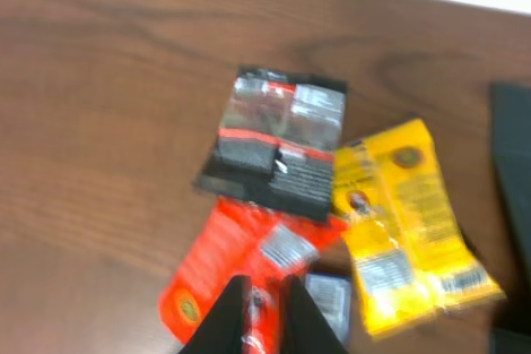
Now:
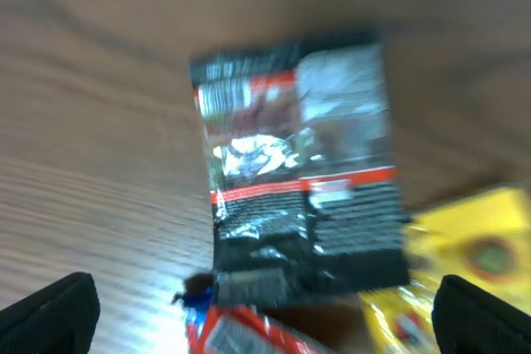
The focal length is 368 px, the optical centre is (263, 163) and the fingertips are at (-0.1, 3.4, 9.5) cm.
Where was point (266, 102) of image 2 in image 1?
[273, 94]
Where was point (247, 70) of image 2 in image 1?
[269, 77]
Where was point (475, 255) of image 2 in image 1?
[397, 156]
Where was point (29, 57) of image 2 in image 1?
[118, 54]
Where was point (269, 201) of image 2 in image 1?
[253, 143]
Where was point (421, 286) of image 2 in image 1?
[363, 176]
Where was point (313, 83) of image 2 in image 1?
[304, 95]
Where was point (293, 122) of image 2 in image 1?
[285, 108]
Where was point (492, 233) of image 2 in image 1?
[407, 145]
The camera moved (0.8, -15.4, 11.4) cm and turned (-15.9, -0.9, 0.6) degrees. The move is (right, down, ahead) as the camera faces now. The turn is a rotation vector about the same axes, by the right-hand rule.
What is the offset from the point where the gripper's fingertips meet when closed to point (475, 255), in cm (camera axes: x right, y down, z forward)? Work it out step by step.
In image 1: (397, 156)
Lens distortion: small
Corrected for the turn = (397, 156) rotated by (15.9, 0.9, -0.6) degrees = (409, 49)
Shift in y = 49 - 255 = -206 px
Pixels from centre = 49 - 163 = -114 px
Depth = (focal length * move down - pixels from centre * move ahead) / shift = (368 * (-15.4) - (-114) * 11.4) / (-206) = (-5667.2 - (-1299.6)) / (-206) = -4367.6 / (-206) = 21.2 cm
Right of the camera = (x - centre x) * depth / focal length = (475 - 263) * 21.2 / 368 = 12.2 cm
Down from the camera = (y - centre y) * depth / focal length = (255 - 163) * 21.2 / 368 = 5.3 cm
Offset = (right, down, depth) - fingertips = (12.2, 5.3, 21.2) - (-0.1, 3.4, 9.5) = (12.3, 1.9, 11.7) cm
Between the fingers? no
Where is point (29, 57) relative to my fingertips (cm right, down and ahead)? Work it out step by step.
In image 1: (118, 54)
Lens distortion: small
Corrected for the turn = (118, 54) rotated by (15.9, 0.9, -0.6) degrees = (104, -67)
Shift in y = -67 - 57 = -124 px
Pixels from centre = -67 - 163 = -230 px
Depth = (focal length * move down - pixels from centre * move ahead) / shift = (368 * (-15.4) - (-230) * 11.4) / (-124) = (-5667.2 - (-2622)) / (-124) = -3045.2 / (-124) = 24.6 cm
Right of the camera: about -15.8 cm
Down from the camera: about -7.2 cm
Offset = (right, down, depth) - fingertips = (-15.8, -7.2, 24.6) - (-0.1, 3.4, 9.5) = (-15.7, -10.6, 15.1) cm
Between the fingers? no
